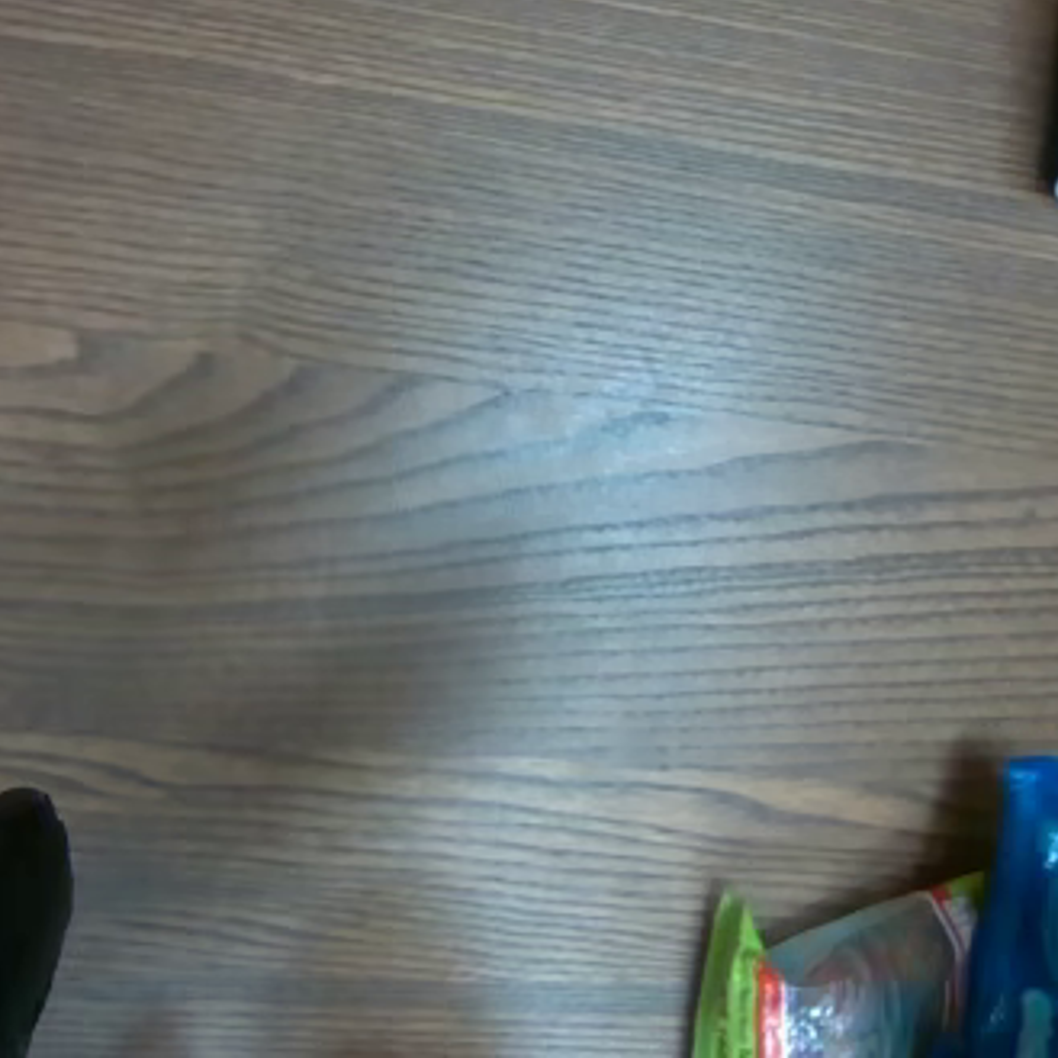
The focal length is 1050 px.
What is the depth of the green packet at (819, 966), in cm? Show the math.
Actual size ≈ 8.6 cm
Opposite edges: (705, 966), (966, 966)
Size in pixels = 966 - 705 = 261 px
Distance from the camera = focal length · actual size / size in pixels = 1050 · 8.6 / 261 = 34.6 cm
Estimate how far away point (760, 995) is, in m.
0.339
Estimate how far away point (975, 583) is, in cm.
37.3
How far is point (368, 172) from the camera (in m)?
0.335
